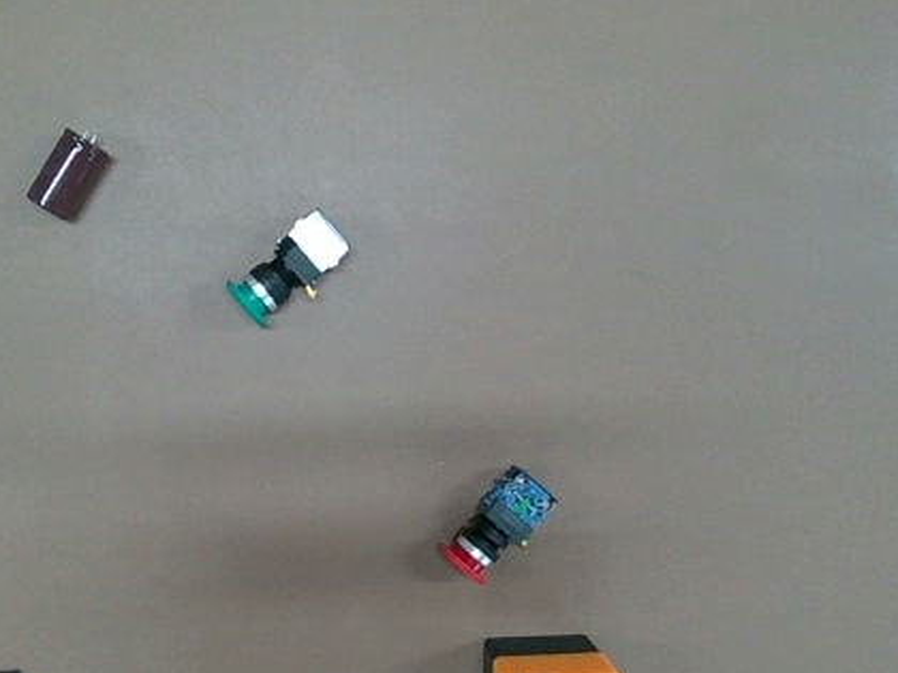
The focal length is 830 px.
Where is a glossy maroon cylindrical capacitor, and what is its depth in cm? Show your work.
Pixel: (71, 176)
Endpoints: (46, 211), (93, 139)
Size in pixels = √((93 - 46)² + (211 - 139)²) = 86 px
Real size ≈ 5.3 cm
Depth = focal length × real size / size in pixels = 830 × 5.3 / 86 = 51.2 cm
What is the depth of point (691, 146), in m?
0.547
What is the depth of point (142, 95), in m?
0.532
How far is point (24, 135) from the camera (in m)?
0.533
